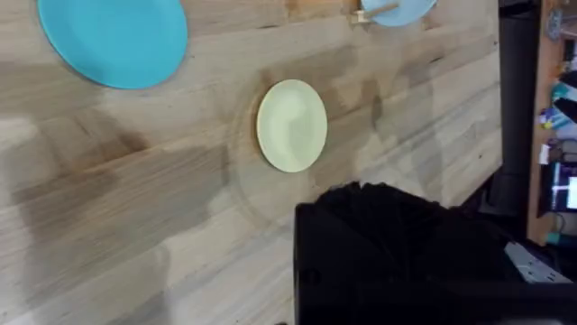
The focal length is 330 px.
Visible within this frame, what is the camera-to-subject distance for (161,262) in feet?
1.061

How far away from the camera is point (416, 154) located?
24.49 inches

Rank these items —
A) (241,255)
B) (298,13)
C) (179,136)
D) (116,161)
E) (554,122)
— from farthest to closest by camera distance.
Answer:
(554,122)
(298,13)
(241,255)
(179,136)
(116,161)

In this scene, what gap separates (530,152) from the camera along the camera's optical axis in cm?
174.7

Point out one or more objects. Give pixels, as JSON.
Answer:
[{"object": "dish rack", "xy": [374, 11]}]

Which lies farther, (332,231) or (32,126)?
(32,126)

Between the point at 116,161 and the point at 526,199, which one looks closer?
the point at 116,161

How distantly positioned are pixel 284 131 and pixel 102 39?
211 mm

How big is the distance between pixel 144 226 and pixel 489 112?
856mm

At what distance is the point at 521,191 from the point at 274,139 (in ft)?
6.700

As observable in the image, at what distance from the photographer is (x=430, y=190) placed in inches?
26.47

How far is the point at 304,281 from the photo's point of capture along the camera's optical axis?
12.7 centimetres

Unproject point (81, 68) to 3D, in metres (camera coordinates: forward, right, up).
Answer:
(0.262, -0.163, 0.078)

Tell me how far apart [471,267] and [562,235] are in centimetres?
242.5

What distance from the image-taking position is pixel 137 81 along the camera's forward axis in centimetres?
28.9

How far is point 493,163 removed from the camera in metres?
0.889

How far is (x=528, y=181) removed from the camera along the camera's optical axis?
1.772m

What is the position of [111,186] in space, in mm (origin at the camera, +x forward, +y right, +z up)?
(289, -154, -18)
